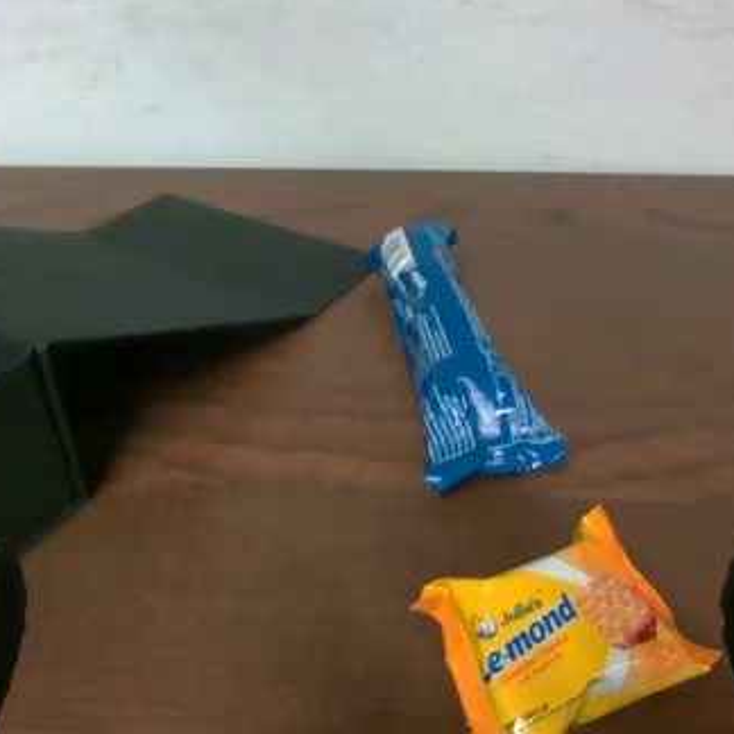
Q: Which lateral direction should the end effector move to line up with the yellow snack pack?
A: Right.
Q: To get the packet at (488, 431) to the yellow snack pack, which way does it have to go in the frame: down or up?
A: Down.
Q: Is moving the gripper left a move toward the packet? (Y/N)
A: N.
